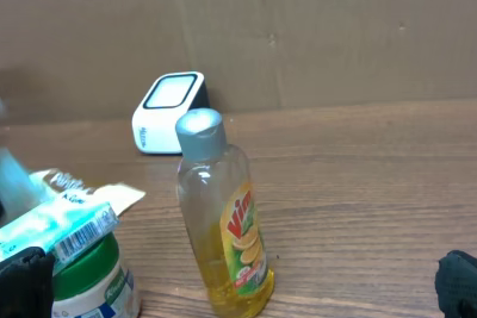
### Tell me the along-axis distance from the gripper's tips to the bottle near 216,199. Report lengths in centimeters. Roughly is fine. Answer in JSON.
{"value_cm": 14}

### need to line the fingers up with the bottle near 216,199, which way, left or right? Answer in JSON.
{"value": "left"}

